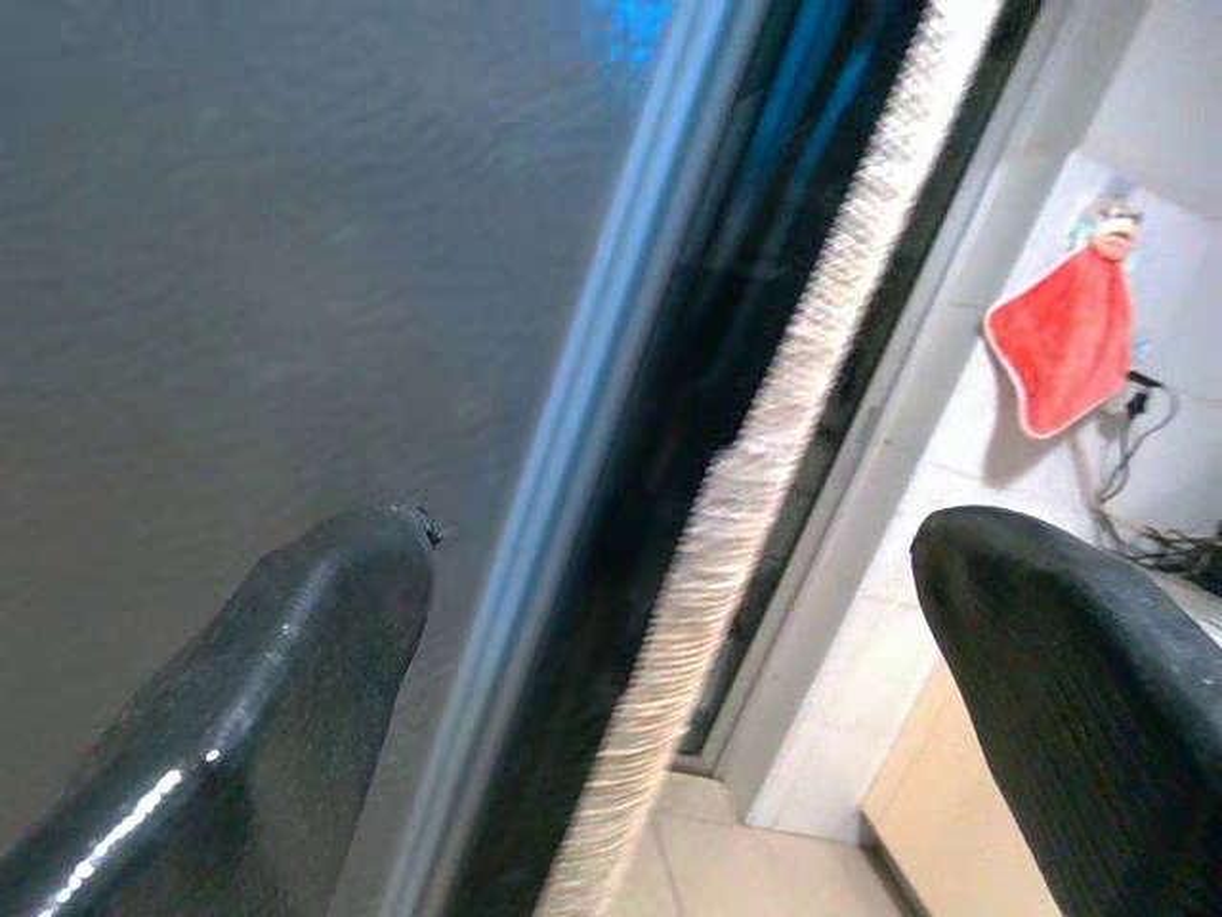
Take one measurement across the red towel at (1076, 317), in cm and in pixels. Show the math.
Real span ≈ 19.0 cm
Endpoints: (1039, 280), (1130, 373)
Span in the image = sqrt((1130 - 1039)^2 + (373 - 280)^2) = 130 px
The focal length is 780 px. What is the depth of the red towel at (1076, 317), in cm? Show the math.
Depth = focal length * real span / span in the image = 780 * 19.0 / 130 = 114.0 cm
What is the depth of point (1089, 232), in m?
1.059
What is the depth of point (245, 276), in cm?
10.0
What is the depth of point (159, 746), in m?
0.056
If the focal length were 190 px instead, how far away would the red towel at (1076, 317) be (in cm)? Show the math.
Depth = focal length * real span / span in the image = 190 * 19.0 / 130 = 27.8 cm
